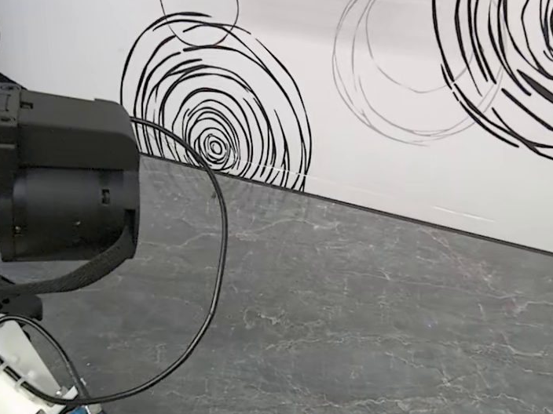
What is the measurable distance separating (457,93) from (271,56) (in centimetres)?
24.4

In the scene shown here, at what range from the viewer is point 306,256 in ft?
1.951

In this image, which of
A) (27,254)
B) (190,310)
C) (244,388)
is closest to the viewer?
(27,254)

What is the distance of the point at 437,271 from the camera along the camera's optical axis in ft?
1.857

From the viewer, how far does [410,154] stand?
2.178ft

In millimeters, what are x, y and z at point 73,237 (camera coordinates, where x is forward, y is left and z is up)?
(244, 90, -14)

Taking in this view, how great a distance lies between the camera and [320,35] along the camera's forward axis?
66.5 centimetres

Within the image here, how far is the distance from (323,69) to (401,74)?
0.102 metres

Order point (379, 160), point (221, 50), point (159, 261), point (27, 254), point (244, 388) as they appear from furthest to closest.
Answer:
point (221, 50) → point (379, 160) → point (159, 261) → point (244, 388) → point (27, 254)

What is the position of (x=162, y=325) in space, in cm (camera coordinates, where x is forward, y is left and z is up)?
(50.5, 10.6, -10.7)

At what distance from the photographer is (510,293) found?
0.534 meters

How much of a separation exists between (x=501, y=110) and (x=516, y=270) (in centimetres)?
17.2

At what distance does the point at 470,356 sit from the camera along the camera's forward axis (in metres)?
0.463

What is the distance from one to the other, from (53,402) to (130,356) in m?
0.212

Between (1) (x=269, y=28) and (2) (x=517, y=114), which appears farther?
(1) (x=269, y=28)

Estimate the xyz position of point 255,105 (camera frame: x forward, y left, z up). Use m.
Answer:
(0.743, 0.026, 0.129)

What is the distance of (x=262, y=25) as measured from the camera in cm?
69.4

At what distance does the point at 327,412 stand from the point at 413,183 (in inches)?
13.62

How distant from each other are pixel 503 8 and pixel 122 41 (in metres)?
0.521

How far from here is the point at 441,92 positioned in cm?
62.1

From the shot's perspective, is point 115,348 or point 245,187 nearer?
point 115,348

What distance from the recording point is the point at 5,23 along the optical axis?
88.3 cm
